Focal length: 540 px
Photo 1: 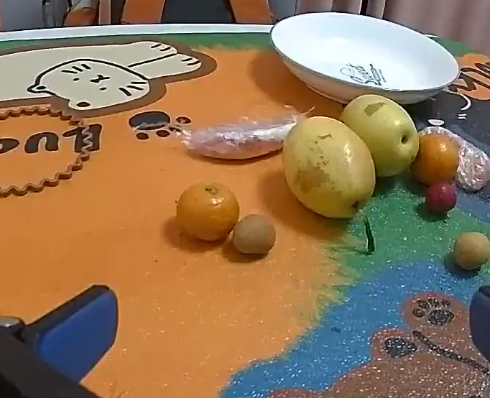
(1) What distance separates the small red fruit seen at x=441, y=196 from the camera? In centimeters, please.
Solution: It's roughly 37.6cm from the lens.
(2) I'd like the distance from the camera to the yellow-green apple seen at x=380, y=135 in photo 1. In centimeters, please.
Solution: It's about 38.0cm away.
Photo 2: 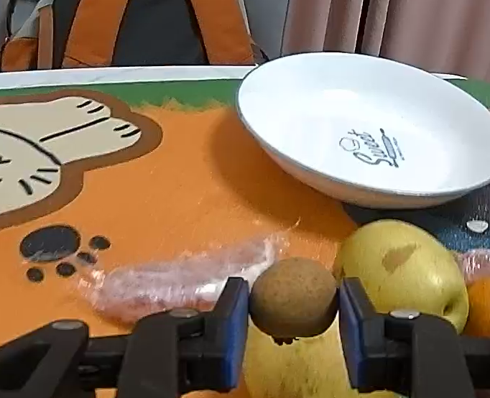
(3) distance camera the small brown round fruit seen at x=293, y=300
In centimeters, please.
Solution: Looks like 13.5cm.
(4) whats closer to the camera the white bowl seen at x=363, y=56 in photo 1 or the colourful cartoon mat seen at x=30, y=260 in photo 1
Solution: The colourful cartoon mat, I think.
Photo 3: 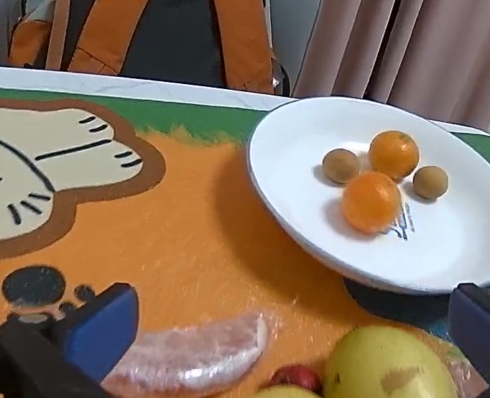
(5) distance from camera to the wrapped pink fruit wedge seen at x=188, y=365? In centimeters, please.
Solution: Estimated at 24.0cm.
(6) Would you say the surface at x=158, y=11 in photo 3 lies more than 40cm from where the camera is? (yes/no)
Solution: Yes
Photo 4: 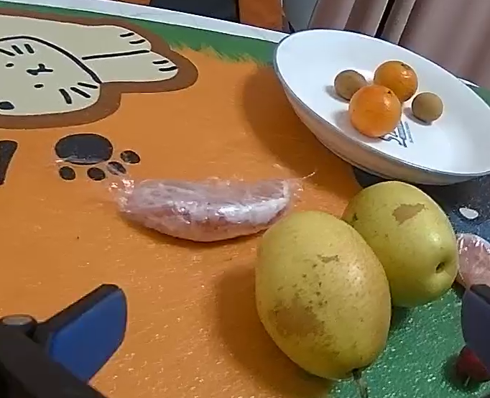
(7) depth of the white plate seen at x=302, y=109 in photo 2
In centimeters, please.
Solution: Roughly 41.7cm from the viewpoint.
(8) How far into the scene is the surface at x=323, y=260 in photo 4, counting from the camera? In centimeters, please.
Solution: It's about 22.3cm away.
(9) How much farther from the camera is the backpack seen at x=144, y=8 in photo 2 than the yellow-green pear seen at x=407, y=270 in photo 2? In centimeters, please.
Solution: The gap is 45.9cm.
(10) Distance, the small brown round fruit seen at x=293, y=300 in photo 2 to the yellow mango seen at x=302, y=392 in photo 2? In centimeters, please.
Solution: roughly 6.8cm
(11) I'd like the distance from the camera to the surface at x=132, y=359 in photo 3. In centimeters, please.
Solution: Looks like 23.8cm.
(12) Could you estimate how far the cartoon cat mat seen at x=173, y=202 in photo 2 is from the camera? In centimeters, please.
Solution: Approximately 33.9cm.
